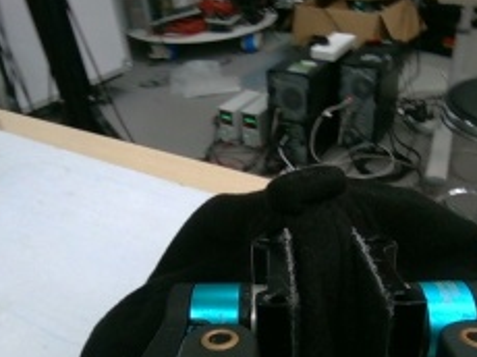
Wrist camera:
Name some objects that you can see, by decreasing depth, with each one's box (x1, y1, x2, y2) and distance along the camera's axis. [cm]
1. round white table: [129, 12, 278, 58]; 289.2 cm
2. clear plastic bag: [170, 60, 241, 98]; 259.4 cm

